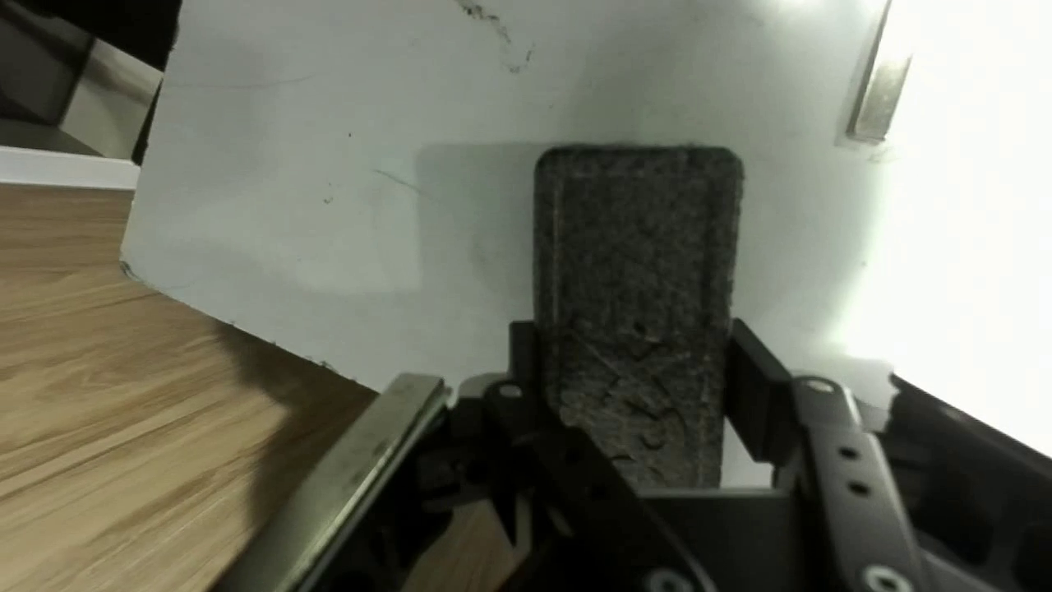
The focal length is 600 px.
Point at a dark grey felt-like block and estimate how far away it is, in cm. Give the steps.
Location: (641, 238)
Edges: (534, 315), (729, 318)
Apparent size = sqrt((729 - 534)^2 + (318 - 315)^2) = 195 px
Actual size ≈ 4.7 cm
Distance = focal length * actual size / apparent size = 600 * 4.7 / 195 = 14.5 cm
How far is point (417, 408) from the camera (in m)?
0.113
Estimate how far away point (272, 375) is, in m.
0.713
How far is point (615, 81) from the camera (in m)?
0.180
